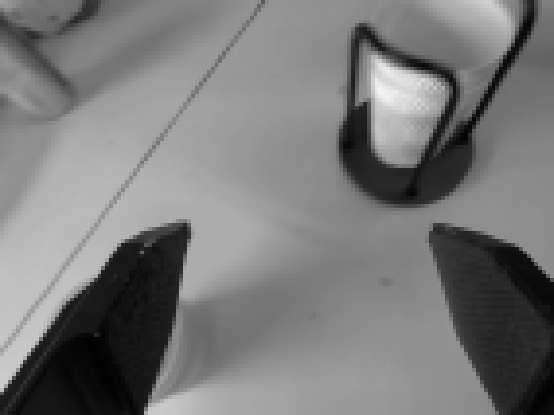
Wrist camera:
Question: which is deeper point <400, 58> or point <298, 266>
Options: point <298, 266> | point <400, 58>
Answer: point <298, 266>

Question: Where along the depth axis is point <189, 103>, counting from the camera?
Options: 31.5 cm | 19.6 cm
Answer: 31.5 cm

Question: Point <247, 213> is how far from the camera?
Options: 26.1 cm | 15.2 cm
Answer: 26.1 cm

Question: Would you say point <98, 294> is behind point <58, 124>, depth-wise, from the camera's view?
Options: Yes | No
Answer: No

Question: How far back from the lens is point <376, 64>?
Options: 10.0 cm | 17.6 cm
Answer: 17.6 cm

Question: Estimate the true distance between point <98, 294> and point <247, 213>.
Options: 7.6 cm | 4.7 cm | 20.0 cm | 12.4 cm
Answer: 20.0 cm

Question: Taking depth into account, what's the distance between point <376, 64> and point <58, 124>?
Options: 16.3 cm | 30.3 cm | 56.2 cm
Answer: 30.3 cm

